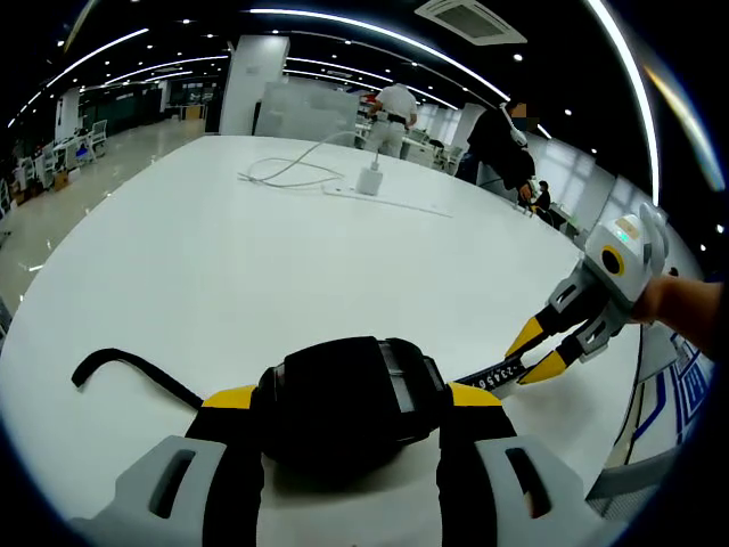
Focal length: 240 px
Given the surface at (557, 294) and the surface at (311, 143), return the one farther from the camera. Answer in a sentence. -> I think the surface at (311, 143).
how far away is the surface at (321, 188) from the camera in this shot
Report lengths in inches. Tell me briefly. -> 17.1 in.
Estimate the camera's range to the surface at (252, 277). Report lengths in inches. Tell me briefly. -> Maybe 8.4 in.
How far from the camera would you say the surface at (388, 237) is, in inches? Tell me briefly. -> Looks like 13.6 in.
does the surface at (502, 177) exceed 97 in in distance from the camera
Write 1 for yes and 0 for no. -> 0
